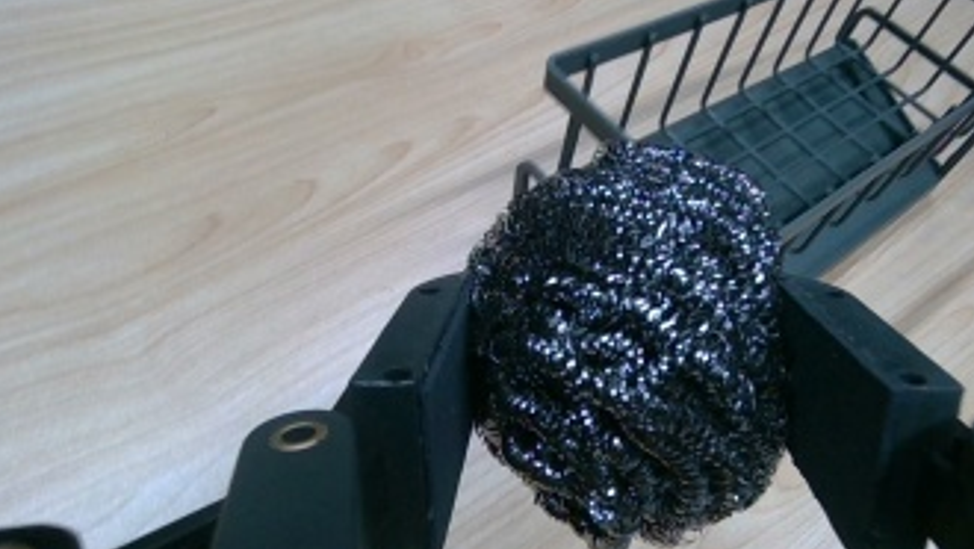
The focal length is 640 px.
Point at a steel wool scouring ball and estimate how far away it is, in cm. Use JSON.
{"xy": [633, 411], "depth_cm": 8.3}
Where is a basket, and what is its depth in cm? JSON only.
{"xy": [827, 78], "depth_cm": 32.5}
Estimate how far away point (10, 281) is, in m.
0.236
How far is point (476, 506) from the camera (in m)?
0.223
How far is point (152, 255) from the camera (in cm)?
25.2
